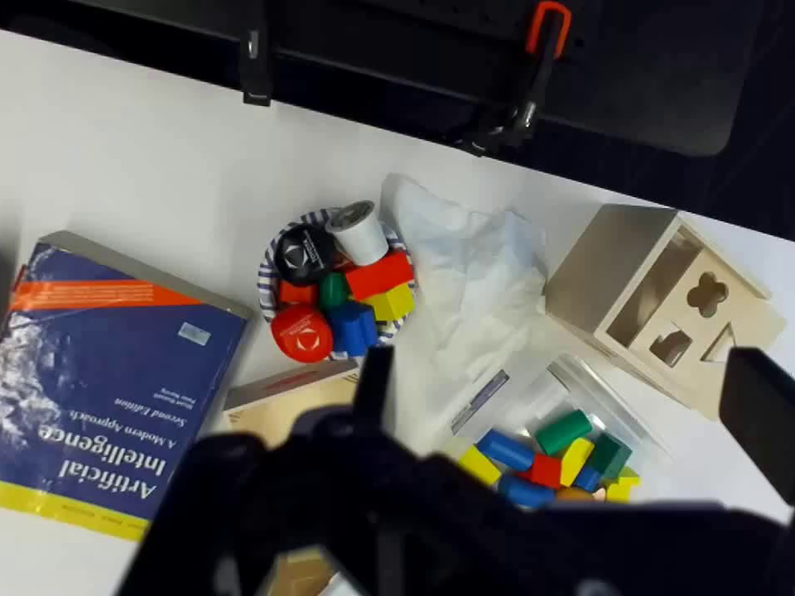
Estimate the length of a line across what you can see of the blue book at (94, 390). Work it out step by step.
Real size ≈ 24.9 cm
Endpoints: (42, 515), (148, 265)
Apparent size = √((148 - 42)² + (515 - 265)²) = 272 px
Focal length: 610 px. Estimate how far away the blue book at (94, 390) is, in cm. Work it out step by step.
Depth = focal length · real size / apparent size = 610 · 24.9 / 272 = 55.8 cm
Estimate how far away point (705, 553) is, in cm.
8.7
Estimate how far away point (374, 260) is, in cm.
57.9
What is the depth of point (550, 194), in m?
0.67
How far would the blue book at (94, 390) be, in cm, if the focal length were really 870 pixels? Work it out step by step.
Depth = focal length · real size / apparent size = 870 · 24.9 / 272 = 79.6 cm
